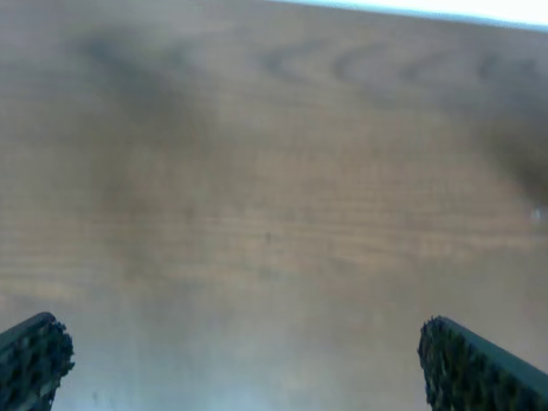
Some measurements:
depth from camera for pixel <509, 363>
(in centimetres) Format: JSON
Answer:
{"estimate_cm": 7.3}
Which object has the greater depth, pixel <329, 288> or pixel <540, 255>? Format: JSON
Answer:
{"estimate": "pixel <540, 255>"}
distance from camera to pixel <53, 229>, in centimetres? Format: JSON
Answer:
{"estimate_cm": 33.1}
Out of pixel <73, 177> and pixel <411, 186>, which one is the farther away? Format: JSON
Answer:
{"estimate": "pixel <411, 186>"}
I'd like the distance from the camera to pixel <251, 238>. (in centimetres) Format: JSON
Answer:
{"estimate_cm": 39.3}
